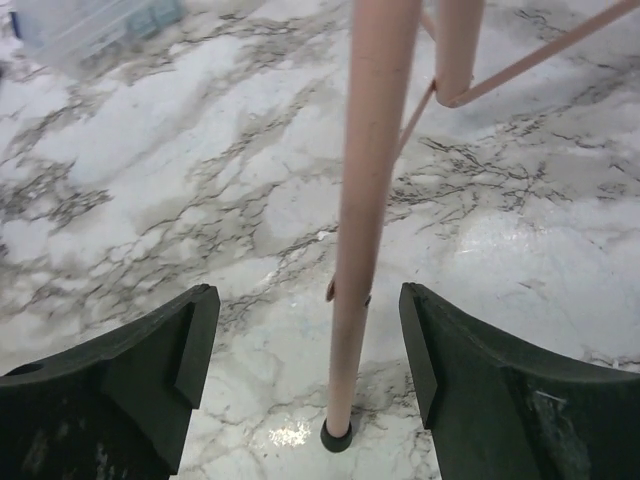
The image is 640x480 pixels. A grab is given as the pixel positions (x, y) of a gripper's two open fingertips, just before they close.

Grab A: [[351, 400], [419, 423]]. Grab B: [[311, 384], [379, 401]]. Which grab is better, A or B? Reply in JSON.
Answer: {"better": "B", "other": "finger_hits_object"}

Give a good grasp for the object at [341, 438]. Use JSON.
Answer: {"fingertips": [[316, 396], [368, 413]]}

